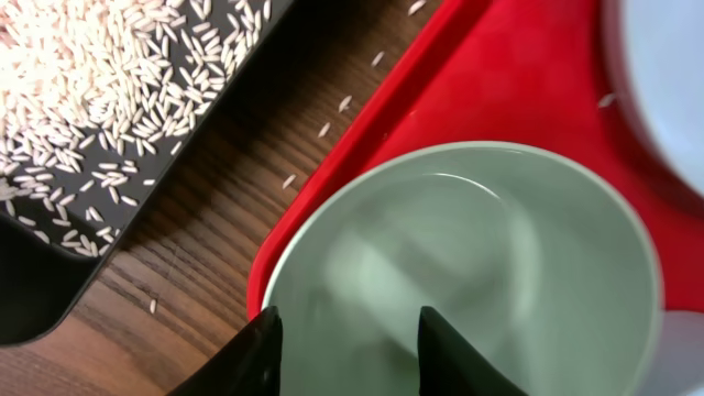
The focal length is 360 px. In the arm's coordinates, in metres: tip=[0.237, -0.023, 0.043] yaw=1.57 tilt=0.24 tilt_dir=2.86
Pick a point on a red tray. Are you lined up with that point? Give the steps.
Red tray: at (502, 83)
Spot straight below the gripper: (342, 260)
Offset right in the picture: about 0.060 m
Offset up in the picture: about 0.068 m
Picture right, in the arm's axes = (cos(yaw), sin(yaw)) = (cos(1.57), sin(1.57)) = (0.001, 1.000)
Picture up, in the arm's axes = (-sin(yaw), cos(yaw)) = (-1.000, 0.001)
Move = offset right * picture right + offset up * picture up = 0.060 * (0.001, 1.000) + 0.068 * (-1.000, 0.001) = (-0.068, 0.060) m
New position = tip + move = (0.237, -0.023) + (-0.068, 0.060) = (0.169, 0.037) m
Distance to move = sqrt((-0.068)^2 + 0.060^2) = 0.091 m
Lined up (within 0.02 m)? 0.091 >= 0.02, so no
